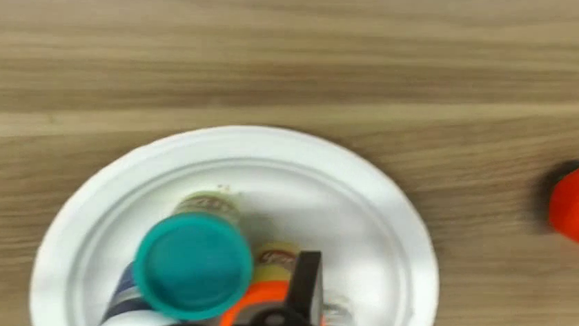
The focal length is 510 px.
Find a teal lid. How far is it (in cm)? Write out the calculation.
Position in the image: (194, 261)
Edges: (138, 248), (248, 285)
Size in the image = √((248 - 138)² + (285 - 248)²) = 116 px
True size ≈ 4.9 cm
Distance from the camera = focal length × true size / size in the image = 510 × 4.9 / 116 = 21.5 cm
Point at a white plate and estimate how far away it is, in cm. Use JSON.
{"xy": [320, 199], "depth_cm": 27.8}
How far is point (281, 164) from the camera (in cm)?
25.4
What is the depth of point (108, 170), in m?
0.23
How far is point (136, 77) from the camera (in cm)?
23.8
